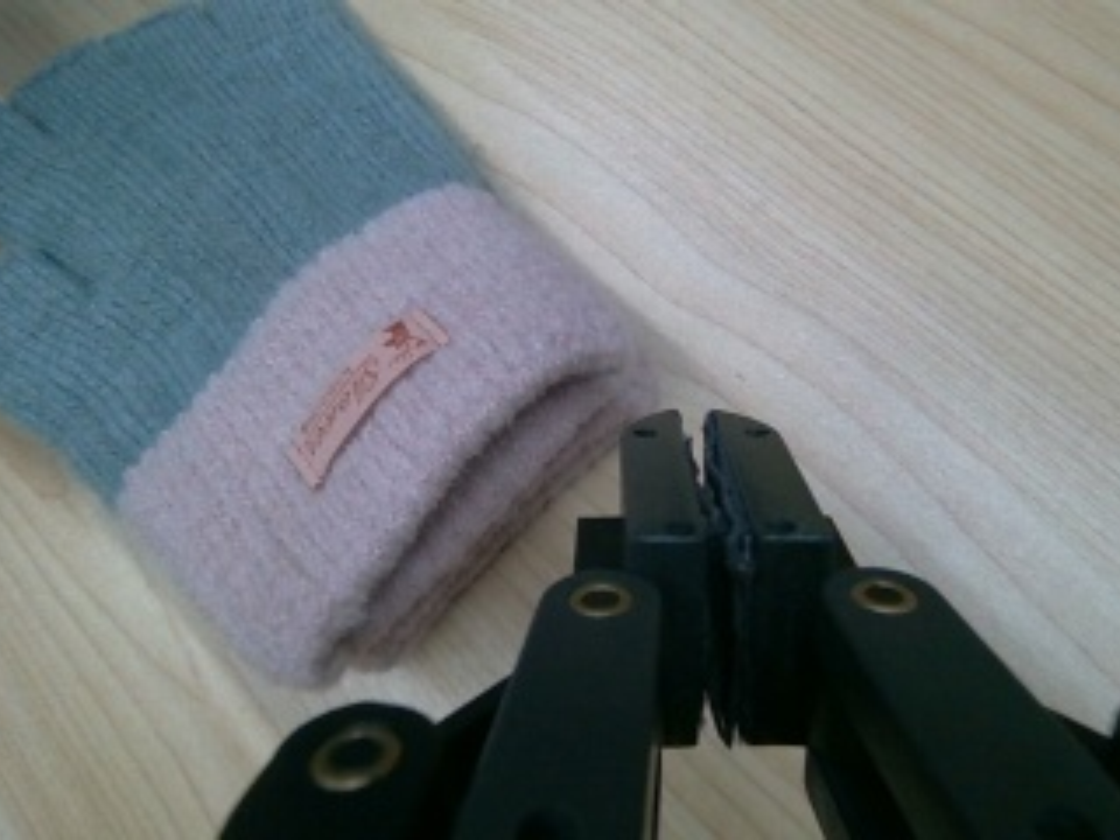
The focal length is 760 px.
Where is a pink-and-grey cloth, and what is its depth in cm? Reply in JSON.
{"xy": [306, 355], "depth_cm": 12.3}
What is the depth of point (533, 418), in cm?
12.5
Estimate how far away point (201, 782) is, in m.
0.14
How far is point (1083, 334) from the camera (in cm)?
15.7
